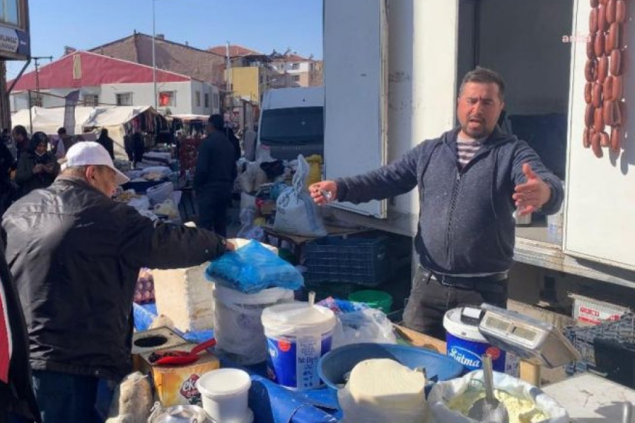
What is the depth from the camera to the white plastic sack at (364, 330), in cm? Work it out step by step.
Edges: (332, 335), (394, 330)
Real size across the view ≈ 24.8 cm
Size in pixels = √((394 − 332)² + (335 − 330)²) = 62 px
Focal length ≈ 590 px
Depth = focal length × real size / size in pixels = 590 × 24.8 / 62 = 236.0 cm
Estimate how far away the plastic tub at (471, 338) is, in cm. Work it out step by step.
Edges: (474, 306), (474, 370)
Real size across the view ≈ 21.8 cm
Size in pixels = 370 − 306 = 64 px
Depth = focal length × real size / size in pixels = 590 × 21.8 / 64 = 201.0 cm
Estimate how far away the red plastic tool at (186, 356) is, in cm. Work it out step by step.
Edges: (149, 360), (215, 344)
Real size across the view ≈ 26.5 cm
Size in pixels = √((215 − 149)² + (360 − 344)²) = 68 px
Depth = focal length × real size / size in pixels = 590 × 26.5 / 68 = 229.9 cm
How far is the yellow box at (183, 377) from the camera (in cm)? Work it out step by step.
Edges: (136, 361), (219, 361)
Real size across the view ≈ 30.3 cm
Size in pixels = 219 − 136 = 83 px
Depth = focal length × real size / size in pixels = 590 × 30.3 / 83 = 215.4 cm
